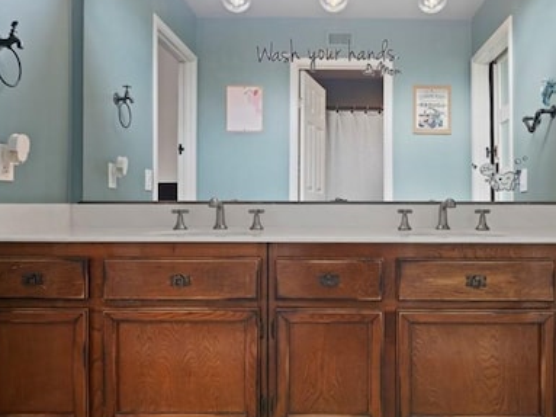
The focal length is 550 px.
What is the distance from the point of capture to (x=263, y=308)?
1.81 meters

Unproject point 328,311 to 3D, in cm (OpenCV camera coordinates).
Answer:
(17, 34, 178)

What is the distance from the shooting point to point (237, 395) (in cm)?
181

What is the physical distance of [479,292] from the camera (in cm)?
173

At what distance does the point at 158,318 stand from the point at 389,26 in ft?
4.88

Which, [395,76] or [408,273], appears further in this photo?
[395,76]

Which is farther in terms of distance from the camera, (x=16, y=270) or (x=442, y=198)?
(x=442, y=198)

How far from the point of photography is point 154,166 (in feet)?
7.87

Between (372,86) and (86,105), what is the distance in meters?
1.21

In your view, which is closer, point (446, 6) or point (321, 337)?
point (321, 337)

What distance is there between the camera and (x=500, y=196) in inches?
88.1

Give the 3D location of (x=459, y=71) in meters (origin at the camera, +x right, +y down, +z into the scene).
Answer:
(0.77, -0.58, 2.27)

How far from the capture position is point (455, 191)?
2.25 meters

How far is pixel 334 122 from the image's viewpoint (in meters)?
2.31

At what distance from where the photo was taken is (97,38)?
243 cm

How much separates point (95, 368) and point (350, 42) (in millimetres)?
1578

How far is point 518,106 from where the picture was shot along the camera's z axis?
2.24 meters

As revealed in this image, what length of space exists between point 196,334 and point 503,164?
140 cm

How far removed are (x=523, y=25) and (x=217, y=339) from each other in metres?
1.77

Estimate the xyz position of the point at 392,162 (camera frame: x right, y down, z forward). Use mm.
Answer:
(484, -196, 2282)

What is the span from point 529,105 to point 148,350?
1769mm
